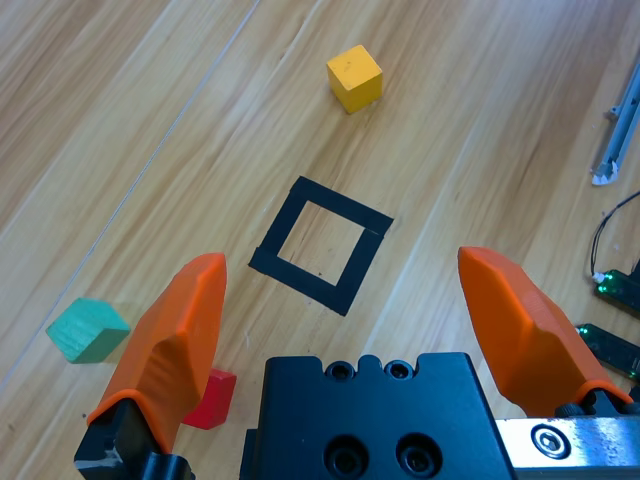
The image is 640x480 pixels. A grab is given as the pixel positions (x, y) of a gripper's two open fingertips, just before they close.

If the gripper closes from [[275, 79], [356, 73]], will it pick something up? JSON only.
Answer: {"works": false, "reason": "finger_hits_object"}

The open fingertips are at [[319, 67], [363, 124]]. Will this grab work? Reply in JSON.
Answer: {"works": true}

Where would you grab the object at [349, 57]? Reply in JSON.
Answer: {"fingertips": [[313, 94], [397, 88]]}

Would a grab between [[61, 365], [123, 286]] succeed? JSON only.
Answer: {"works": true}

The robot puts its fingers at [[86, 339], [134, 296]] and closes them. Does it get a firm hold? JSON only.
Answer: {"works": false, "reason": "finger_hits_object"}

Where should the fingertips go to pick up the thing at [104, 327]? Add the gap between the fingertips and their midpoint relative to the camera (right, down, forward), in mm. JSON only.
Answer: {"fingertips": [[69, 368], [132, 302]], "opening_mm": 79, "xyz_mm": [-200, 85, 358]}

